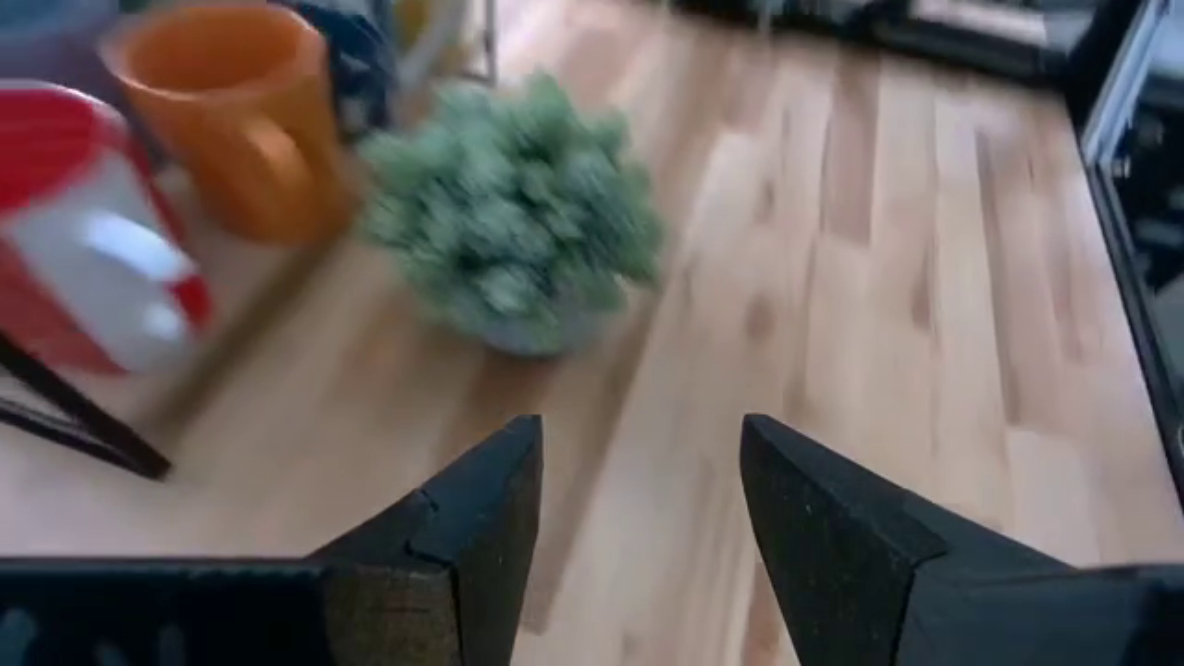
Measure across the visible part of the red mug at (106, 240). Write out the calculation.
Real size ~ 11.2 cm
Endpoints: (106, 104), (106, 374)
Apparent size = 374 - 104 = 270 px
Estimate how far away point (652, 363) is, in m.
0.364
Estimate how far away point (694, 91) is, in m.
0.551
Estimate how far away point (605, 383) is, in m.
0.351
